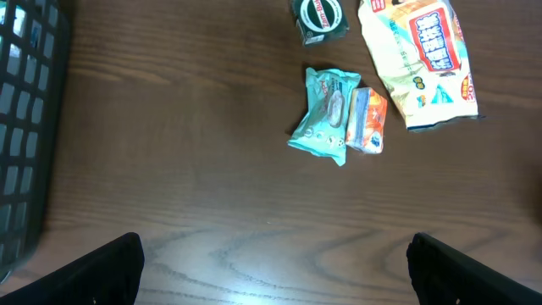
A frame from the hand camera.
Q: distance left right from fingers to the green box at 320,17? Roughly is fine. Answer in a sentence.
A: The lateral offset of the green box at 320,17 from the gripper fingertips is 6 centimetres right.
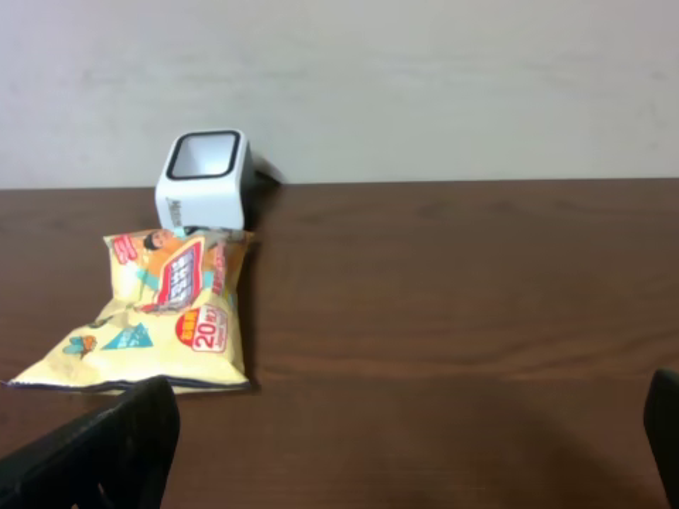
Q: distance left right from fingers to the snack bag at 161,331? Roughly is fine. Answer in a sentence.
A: The lateral offset of the snack bag at 161,331 from the gripper fingertips is 16 centimetres left.
